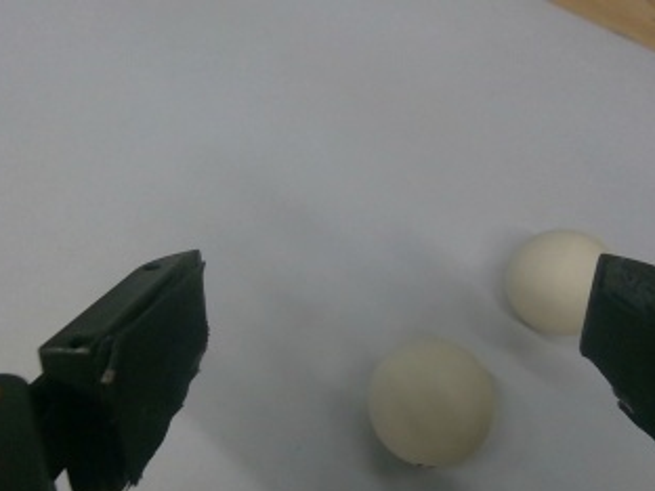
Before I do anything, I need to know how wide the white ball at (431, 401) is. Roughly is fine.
4cm
